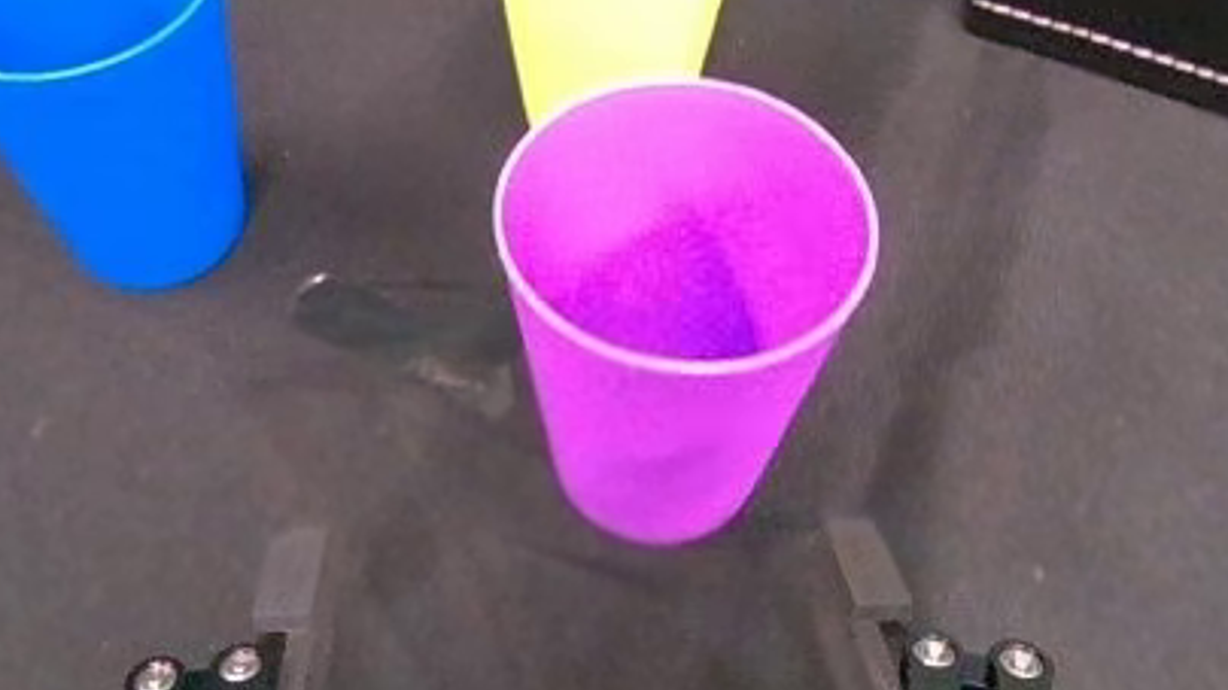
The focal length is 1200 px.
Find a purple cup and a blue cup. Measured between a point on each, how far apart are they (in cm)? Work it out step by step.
Purple cup: at (685, 229), depth ≈ 24.2 cm
Blue cup: at (71, 10), depth ≈ 28.5 cm
Offset in the image plane ≈ 14.8 cm
Depth offset = 28.5 - 24.2 = 4.3 cm
Straight-line distance = √(offset in the image plane² + depth offset²) = √(14.8² + 4.3²) = 15.4 cm
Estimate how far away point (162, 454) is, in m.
0.264
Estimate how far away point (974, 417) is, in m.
0.264
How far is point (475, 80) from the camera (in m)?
0.342
